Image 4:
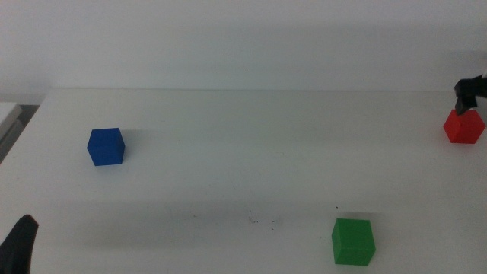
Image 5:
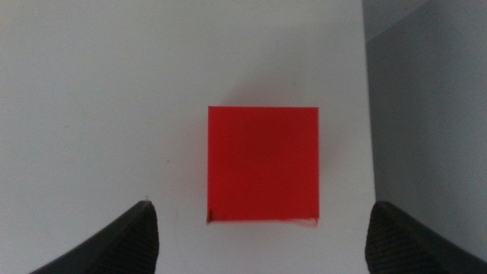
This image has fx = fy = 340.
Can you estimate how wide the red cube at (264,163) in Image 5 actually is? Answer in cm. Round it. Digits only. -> 5
